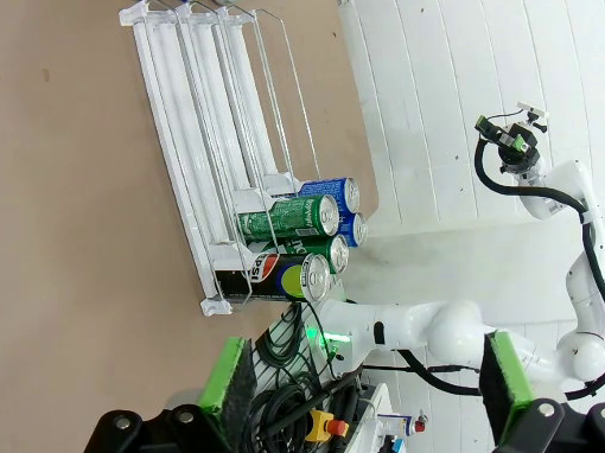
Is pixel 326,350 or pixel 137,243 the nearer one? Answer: pixel 137,243
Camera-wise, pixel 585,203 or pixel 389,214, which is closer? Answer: pixel 585,203
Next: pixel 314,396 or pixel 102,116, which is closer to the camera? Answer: pixel 102,116
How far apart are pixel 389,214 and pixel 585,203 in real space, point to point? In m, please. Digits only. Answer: 1.307
